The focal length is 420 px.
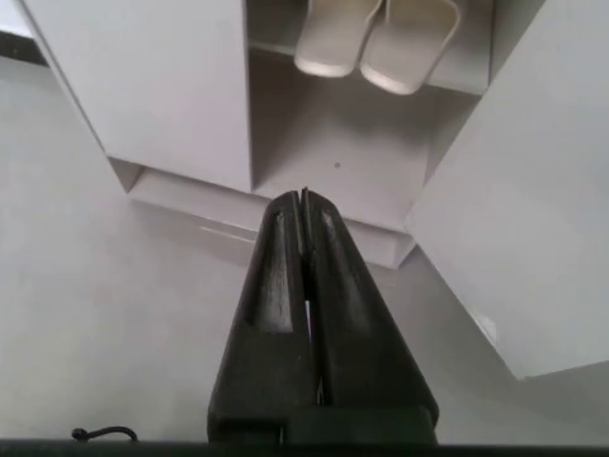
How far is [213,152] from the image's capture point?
63.3 centimetres

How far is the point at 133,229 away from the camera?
849 mm

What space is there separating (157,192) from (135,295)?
218 millimetres

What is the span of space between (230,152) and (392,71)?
0.846ft

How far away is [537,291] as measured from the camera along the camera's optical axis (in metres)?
0.51

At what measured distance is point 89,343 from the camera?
29.48 inches

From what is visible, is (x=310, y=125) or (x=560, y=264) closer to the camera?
(x=560, y=264)

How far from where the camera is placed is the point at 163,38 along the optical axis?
46.1cm

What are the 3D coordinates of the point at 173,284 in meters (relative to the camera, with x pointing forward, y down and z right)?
(0.808, 0.112, -0.261)

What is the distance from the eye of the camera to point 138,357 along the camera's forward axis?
0.75 meters

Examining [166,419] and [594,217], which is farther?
[166,419]

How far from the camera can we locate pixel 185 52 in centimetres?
47.1

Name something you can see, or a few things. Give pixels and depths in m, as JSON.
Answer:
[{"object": "white slippers", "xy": [381, 38], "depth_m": 0.533}, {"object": "open door", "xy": [577, 191], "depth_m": 0.416}]

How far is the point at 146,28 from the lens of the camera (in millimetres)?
453

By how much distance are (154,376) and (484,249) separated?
587 millimetres

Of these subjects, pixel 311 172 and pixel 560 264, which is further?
pixel 311 172

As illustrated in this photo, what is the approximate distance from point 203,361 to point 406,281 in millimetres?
425

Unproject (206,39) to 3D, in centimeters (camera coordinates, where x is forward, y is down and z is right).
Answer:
(45.1, -20.9, -10.9)
